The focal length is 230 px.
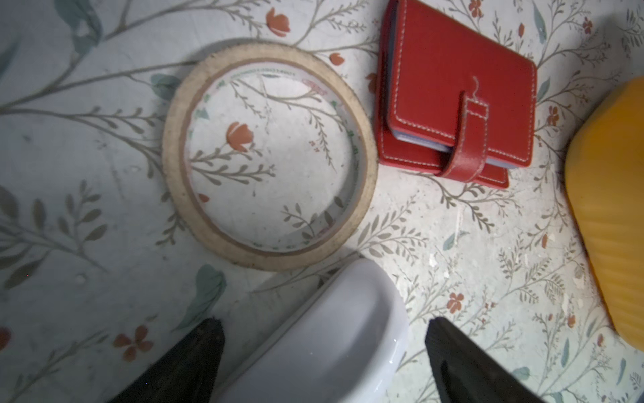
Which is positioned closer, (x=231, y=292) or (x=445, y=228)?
(x=231, y=292)

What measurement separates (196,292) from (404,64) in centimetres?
13.2

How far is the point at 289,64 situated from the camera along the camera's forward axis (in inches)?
3.88

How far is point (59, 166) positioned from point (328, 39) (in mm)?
120

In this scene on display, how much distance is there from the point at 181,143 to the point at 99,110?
30 millimetres

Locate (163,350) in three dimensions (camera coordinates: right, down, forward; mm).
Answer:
(-64, 57, 92)

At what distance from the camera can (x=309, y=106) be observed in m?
0.110

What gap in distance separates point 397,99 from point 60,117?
13.0 cm

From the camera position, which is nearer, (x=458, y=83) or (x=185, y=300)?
(x=185, y=300)

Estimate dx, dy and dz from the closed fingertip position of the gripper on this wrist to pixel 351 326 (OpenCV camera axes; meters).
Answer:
(0.013, 0.000, 0.002)

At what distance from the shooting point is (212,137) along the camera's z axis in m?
0.096

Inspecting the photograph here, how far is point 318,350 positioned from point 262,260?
0.040m

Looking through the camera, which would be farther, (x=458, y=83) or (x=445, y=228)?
(x=445, y=228)

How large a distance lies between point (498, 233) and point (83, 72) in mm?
235

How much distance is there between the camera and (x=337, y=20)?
11.4cm

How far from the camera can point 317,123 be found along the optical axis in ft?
0.367

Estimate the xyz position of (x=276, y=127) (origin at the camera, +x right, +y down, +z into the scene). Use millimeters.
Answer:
(-21, -32, 105)

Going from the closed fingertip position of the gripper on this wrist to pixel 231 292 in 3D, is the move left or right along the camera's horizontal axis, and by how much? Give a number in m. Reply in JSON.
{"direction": "left", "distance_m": 0.040}

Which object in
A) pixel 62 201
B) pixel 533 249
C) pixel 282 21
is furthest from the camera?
pixel 533 249

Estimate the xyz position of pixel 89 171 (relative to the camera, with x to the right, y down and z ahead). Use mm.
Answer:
(-85, -10, 82)

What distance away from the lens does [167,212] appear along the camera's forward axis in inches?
3.58

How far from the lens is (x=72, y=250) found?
0.081 m

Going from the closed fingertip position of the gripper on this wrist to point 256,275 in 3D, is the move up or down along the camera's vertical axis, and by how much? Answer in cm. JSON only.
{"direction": "up", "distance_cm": 1.8}

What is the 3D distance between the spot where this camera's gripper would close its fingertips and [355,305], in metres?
0.017

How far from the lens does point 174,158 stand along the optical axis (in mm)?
83

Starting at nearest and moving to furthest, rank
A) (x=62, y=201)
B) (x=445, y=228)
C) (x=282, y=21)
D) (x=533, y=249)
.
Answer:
(x=62, y=201) < (x=282, y=21) < (x=445, y=228) < (x=533, y=249)

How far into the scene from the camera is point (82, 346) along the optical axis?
8.3cm
